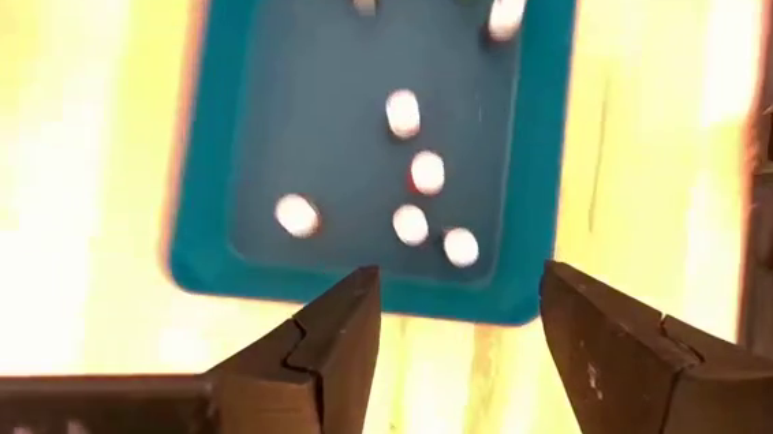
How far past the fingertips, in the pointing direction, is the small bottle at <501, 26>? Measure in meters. Roughly 0.183 meters.
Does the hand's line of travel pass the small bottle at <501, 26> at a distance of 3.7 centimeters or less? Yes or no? no
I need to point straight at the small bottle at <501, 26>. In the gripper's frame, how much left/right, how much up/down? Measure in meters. 0.040 meters right; 0.061 meters up.
